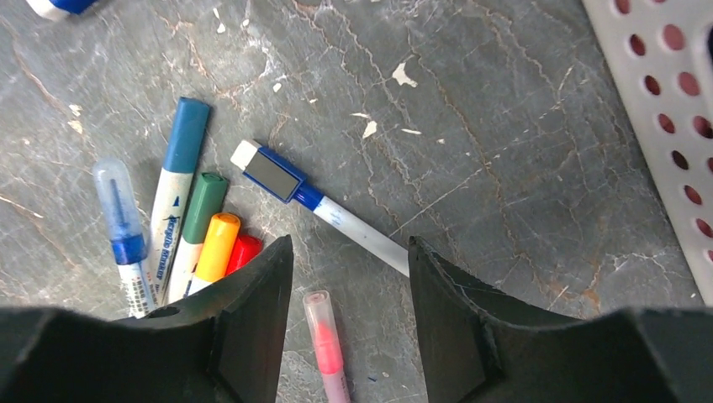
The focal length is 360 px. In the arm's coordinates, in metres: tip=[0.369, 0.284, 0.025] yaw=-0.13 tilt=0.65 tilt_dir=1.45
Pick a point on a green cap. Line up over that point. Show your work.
Green cap: at (211, 184)
Spot straight below the gripper: (351, 237)
Offset right in the image ≈ -0.058 m
Offset up in the image ≈ 0.023 m
Image right, in the arm's axes = (cos(yaw), sin(yaw)) = (cos(-0.13), sin(-0.13)) = (0.992, -0.130)
Image up, in the arm's axes = (-sin(yaw), cos(yaw)) = (0.130, 0.992)
Move = offset right · image right + offset up · image up = -0.058 · (0.992, -0.130) + 0.023 · (0.130, 0.992) = (-0.055, 0.030) m
Goal = tip + move = (0.369, 0.284) + (-0.055, 0.030) = (0.314, 0.314) m
Distance to move = √((-0.055)² + 0.030²) = 0.063 m
Lined up to begin with (within 0.02 m)? 0.063 ≥ 0.02, so no
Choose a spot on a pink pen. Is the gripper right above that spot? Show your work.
Pink pen: at (318, 304)
Spot straight below the gripper: (351, 237)
Offset right in the image ≈ -0.015 m
Offset up in the image ≈ -0.032 m
Image right, in the arm's axes = (cos(yaw), sin(yaw)) = (cos(-0.13), sin(-0.13)) = (0.992, -0.130)
Image up, in the arm's axes = (-sin(yaw), cos(yaw)) = (0.130, 0.992)
Move = offset right · image right + offset up · image up = -0.015 · (0.992, -0.130) + (-0.032) · (0.130, 0.992) = (-0.019, -0.030) m
Goal = tip + move = (0.369, 0.284) + (-0.019, -0.030) = (0.350, 0.254) m
Distance to move = √((-0.019)² + (-0.030)²) = 0.036 m
Lined up (within 0.02 m)? 0.036 ≥ 0.02, so no
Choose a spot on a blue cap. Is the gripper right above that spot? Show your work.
Blue cap: at (192, 109)
Spot straight below the gripper: (351, 237)
Offset right in the image ≈ -0.063 m
Offset up in the image ≈ 0.053 m
Image right, in the arm's axes = (cos(yaw), sin(yaw)) = (cos(-0.13), sin(-0.13)) = (0.992, -0.130)
Image up, in the arm's axes = (-sin(yaw), cos(yaw)) = (0.130, 0.992)
Move = offset right · image right + offset up · image up = -0.063 · (0.992, -0.130) + 0.053 · (0.130, 0.992) = (-0.056, 0.061) m
Goal = tip + move = (0.369, 0.284) + (-0.056, 0.061) = (0.313, 0.345) m
Distance to move = √((-0.056)² + 0.061²) = 0.083 m
Lined up (within 0.02 m)? 0.083 ≥ 0.02, so no
